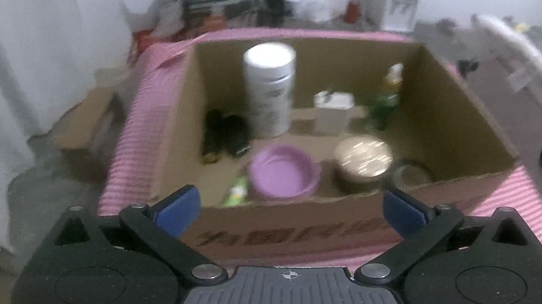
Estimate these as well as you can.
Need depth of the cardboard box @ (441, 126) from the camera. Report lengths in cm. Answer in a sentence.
The distance between the lens and the cardboard box @ (441, 126) is 32.2 centimeters.
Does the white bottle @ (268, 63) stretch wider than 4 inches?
No
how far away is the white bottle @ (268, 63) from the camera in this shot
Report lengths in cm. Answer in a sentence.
Relative to the camera, the white bottle @ (268, 63) sits at a depth of 28.8 centimeters.
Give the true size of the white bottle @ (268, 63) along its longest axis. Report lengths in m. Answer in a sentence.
Taking its longest dimension, the white bottle @ (268, 63) measures about 0.113 meters.
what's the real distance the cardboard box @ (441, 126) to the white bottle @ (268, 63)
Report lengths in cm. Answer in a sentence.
The 3D distance between the cardboard box @ (441, 126) and the white bottle @ (268, 63) comes to 22.1 centimeters.
